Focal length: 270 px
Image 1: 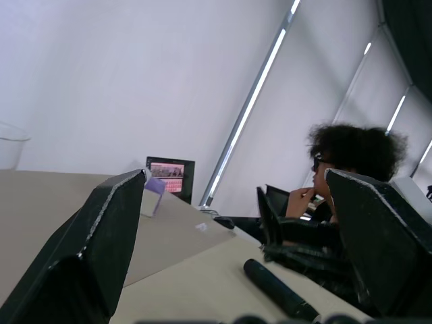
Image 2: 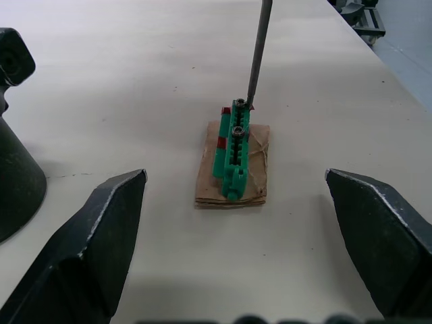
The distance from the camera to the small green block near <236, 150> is 9.9 cm.
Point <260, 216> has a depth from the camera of 9.7 cm.
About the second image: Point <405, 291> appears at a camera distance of 6.0 cm.
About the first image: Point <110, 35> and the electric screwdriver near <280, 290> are 81.5 cm apart.
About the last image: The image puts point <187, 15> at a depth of 23.3 cm.
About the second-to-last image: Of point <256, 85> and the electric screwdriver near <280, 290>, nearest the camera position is the electric screwdriver near <280, 290>.
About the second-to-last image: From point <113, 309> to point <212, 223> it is 73.1 cm.
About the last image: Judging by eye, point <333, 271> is 8.3 cm from the camera.
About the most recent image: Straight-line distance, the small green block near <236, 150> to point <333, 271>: 5.1 cm.
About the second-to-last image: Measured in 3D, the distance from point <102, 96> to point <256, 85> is 81.3 cm.
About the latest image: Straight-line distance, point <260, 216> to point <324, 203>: 2.5 cm.
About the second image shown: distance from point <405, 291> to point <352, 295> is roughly 2.0 cm
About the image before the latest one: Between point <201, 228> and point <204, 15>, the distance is 80.6 cm.
